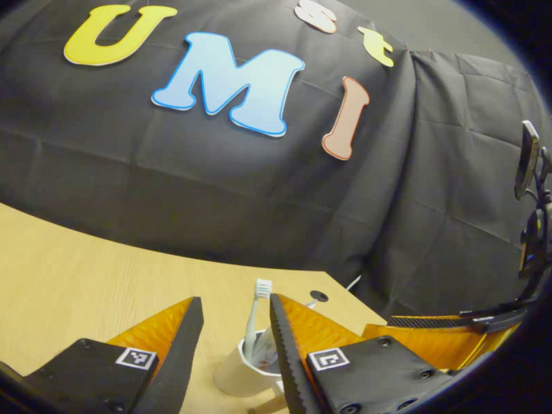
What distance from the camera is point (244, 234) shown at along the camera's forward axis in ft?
2.216

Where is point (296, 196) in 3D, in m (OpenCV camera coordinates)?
(0.066, -0.038, 0.697)

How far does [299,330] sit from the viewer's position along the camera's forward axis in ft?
0.319

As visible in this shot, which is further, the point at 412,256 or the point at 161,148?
the point at 412,256

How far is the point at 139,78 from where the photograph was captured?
422mm

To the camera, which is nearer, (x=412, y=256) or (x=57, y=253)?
(x=57, y=253)

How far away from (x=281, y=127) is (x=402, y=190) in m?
0.599

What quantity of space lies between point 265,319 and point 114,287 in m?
0.288

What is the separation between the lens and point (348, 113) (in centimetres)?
68.1

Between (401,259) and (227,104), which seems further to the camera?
(401,259)

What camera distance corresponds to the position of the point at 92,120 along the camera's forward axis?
389 millimetres

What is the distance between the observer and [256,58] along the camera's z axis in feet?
1.754

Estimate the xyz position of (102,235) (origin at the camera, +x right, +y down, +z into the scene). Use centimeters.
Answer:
(-48.0, 10.0, 47.4)

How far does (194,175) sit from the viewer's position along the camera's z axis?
56.8 centimetres

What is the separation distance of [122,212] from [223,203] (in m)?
0.293

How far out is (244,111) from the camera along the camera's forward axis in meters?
0.570

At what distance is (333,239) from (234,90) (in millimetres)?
663
